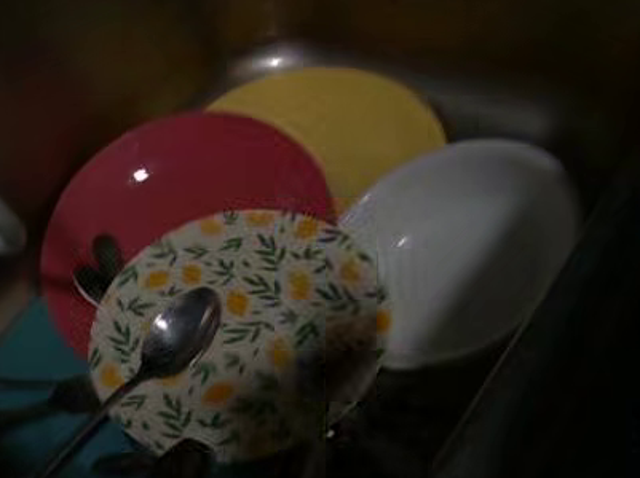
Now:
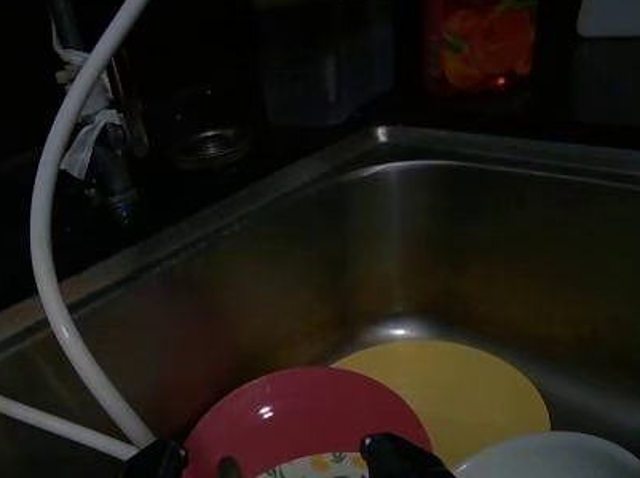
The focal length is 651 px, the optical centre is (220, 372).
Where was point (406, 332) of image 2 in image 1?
[281, 61]
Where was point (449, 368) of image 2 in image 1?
[334, 97]
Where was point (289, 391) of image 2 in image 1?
[163, 147]
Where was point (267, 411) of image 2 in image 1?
[142, 174]
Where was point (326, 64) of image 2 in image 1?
out of view
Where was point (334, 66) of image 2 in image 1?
out of view
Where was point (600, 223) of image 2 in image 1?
out of view
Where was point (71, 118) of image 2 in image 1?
out of view
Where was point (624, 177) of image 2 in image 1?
out of view
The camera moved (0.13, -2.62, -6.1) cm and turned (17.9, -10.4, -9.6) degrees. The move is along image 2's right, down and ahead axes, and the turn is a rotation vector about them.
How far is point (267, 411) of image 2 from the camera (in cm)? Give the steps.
In image 1: (142, 174)
Lens distortion: small
With the camera's turn undone = (142, 174) rotated by (-17.9, 10.4, 9.6) degrees = (278, 383)
Shift in y = 383 − 411 = -28 px
Pixels from centre = 383 − 372 = 11 px
Depth = (focal length × move down − pixels from centre × move ahead) ÷ shift = (651 × (-2.62) − 11 × (-6.1)) ÷ (-28) = (-1705.62 − (-67.1)) ÷ (-28) = -1638.52 ÷ (-28) = 58.5 cm
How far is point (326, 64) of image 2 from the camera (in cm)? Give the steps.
In image 1: out of view, so can't triangulate
Estimated depth ≈ 58.0 cm
